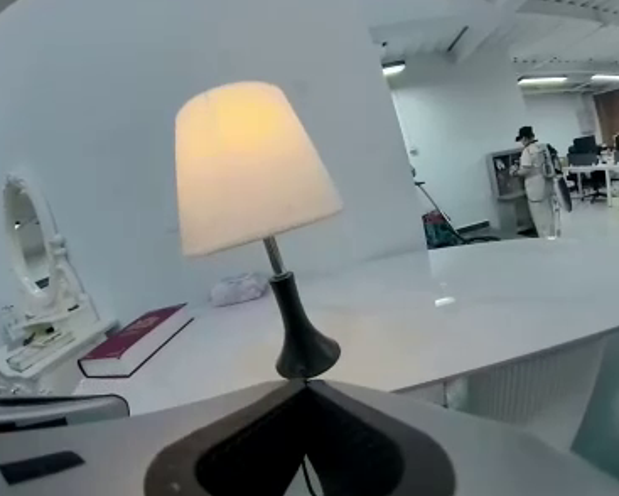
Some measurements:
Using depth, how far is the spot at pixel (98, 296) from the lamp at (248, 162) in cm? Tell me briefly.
~107.5 cm

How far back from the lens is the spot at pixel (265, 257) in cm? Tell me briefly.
Maybe 77.4 cm.

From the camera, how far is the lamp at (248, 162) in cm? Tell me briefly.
Roughly 22.8 cm from the viewpoint.

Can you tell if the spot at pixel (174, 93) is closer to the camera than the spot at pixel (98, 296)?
Yes.

